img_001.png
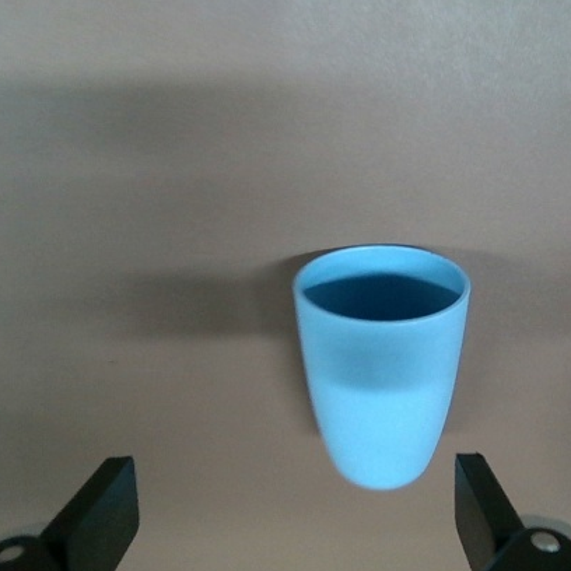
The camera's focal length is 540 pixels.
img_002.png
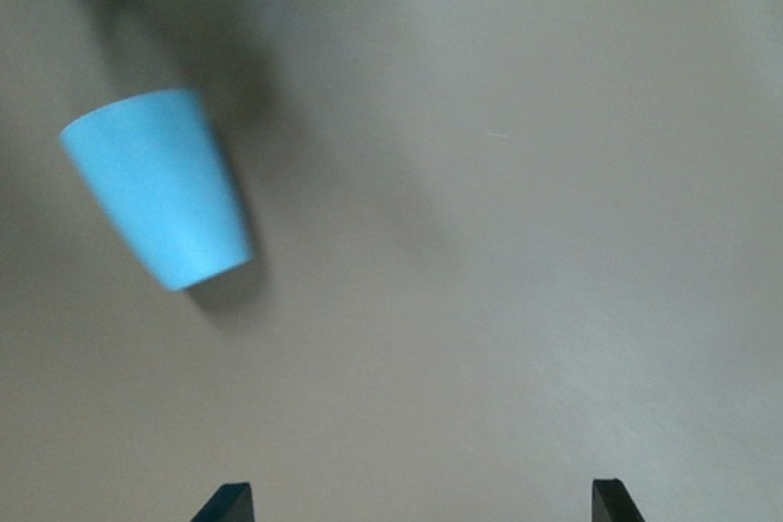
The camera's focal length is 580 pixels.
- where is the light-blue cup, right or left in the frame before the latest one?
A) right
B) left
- A
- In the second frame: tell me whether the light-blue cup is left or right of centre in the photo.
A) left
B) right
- A
